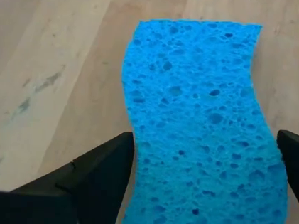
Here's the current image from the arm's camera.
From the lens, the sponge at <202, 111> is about four inches away.
